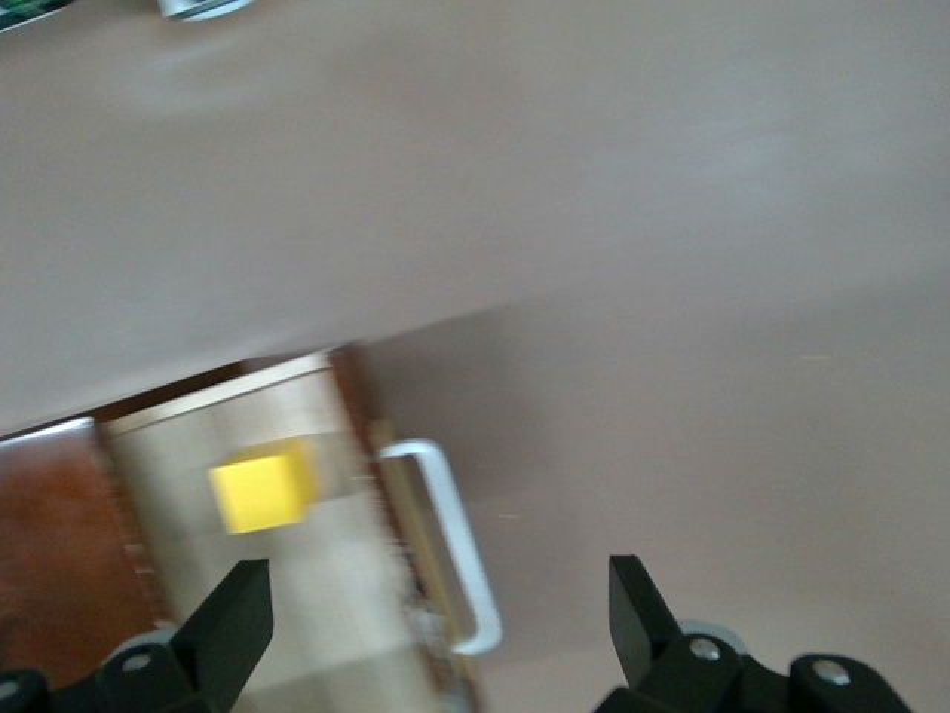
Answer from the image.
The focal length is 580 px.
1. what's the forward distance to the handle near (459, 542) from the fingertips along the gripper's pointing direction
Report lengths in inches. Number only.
9.8
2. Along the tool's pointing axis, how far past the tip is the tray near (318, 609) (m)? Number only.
0.262
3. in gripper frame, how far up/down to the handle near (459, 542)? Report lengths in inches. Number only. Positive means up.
-4.1
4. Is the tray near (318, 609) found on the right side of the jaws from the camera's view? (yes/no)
No
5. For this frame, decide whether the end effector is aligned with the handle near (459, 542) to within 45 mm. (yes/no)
No
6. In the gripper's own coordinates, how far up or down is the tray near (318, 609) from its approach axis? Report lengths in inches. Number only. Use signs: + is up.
-6.5
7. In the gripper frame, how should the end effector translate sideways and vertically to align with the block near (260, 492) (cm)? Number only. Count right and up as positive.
-13.7, -5.9
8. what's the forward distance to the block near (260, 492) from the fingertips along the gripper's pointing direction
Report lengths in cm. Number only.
22.6
